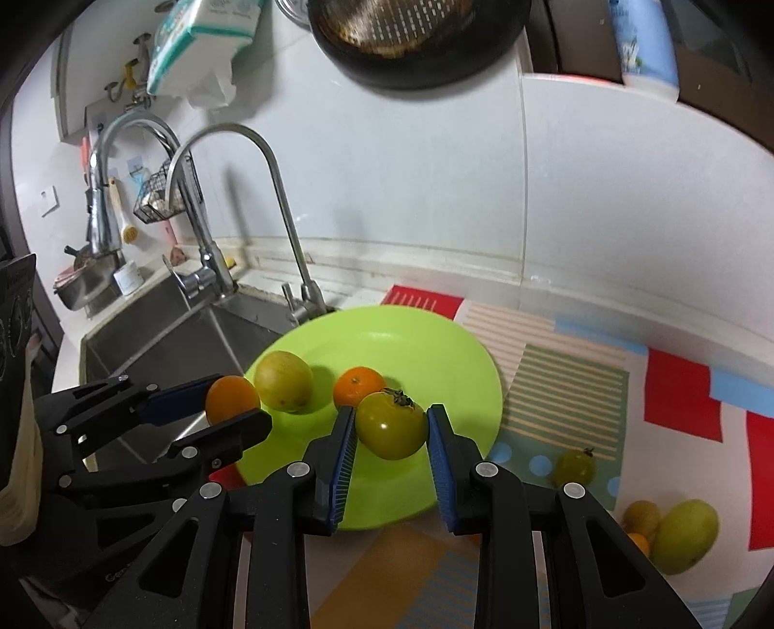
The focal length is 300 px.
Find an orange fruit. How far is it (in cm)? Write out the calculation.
Location: (356, 383)
Opposite edges: (333, 401), (376, 371)
Size in the image = √((376 − 333)² + (401 − 371)²) = 52 px
True size ≈ 3.8 cm
Distance from the camera = focal length × true size / size in the image = 300 × 3.8 / 52 = 21.9 cm
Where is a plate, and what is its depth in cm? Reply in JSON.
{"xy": [428, 357], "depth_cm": 25.4}
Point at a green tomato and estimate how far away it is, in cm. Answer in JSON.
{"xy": [576, 466], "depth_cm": 14.3}
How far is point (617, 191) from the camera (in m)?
0.176
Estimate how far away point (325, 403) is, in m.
0.235
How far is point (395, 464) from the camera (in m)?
0.184
